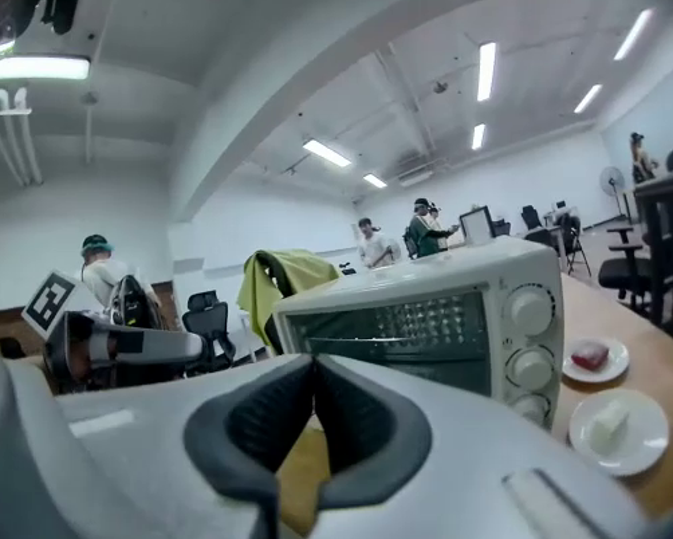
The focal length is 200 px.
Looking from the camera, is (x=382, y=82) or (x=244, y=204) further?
(x=244, y=204)

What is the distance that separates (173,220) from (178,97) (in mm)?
1547

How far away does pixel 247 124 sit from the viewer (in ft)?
3.739

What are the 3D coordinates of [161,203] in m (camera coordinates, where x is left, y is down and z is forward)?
(2.343, -0.877, 2.056)

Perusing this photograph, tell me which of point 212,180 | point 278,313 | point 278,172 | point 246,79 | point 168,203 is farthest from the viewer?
point 278,172

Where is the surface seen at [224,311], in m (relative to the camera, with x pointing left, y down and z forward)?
(1.228, 0.484, 2.021)

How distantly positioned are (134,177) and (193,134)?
1193mm

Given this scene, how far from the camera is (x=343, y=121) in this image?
112.95 inches

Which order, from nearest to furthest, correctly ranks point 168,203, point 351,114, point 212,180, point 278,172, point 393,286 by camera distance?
point 393,286
point 212,180
point 168,203
point 351,114
point 278,172

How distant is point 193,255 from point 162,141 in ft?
5.439

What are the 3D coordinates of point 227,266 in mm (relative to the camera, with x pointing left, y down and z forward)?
(1628, -37, 2759)

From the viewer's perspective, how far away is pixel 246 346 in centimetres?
280.6

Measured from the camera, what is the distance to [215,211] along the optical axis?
2691 mm

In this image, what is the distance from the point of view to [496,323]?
7.10 inches

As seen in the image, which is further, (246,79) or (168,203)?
(168,203)

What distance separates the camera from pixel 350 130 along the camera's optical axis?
10.273 feet

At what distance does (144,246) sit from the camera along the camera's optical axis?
1.851 m

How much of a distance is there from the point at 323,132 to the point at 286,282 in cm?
336.6

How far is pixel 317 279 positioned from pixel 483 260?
2.021 ft

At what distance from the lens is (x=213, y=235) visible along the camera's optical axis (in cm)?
264.4

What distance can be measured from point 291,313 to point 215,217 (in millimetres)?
3035

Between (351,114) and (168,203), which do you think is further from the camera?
(351,114)

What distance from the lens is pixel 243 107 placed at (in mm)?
1120
